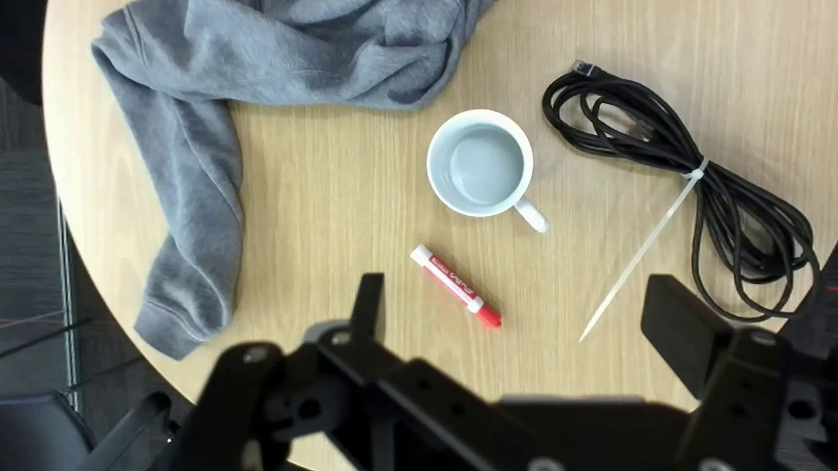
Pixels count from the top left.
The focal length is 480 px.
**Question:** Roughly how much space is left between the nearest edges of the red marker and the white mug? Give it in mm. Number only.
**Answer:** 63

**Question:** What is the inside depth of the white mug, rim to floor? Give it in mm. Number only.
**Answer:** 86

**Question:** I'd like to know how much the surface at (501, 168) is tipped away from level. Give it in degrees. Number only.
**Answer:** 5

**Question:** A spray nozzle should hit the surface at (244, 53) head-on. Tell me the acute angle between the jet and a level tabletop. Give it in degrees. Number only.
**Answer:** 70

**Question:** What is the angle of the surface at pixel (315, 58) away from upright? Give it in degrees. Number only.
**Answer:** 62

